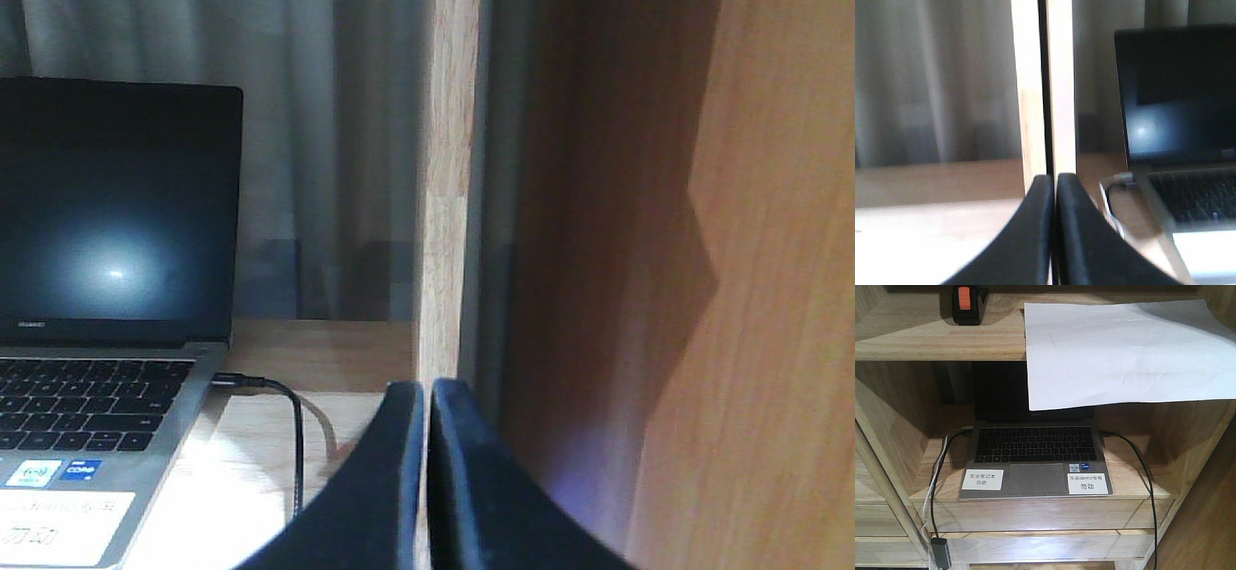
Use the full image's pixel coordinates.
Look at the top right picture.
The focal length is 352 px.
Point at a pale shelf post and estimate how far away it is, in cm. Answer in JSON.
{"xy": [1062, 61], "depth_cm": 26.6}
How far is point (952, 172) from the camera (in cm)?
56.2
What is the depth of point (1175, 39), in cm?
55.9
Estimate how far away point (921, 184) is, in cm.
52.6
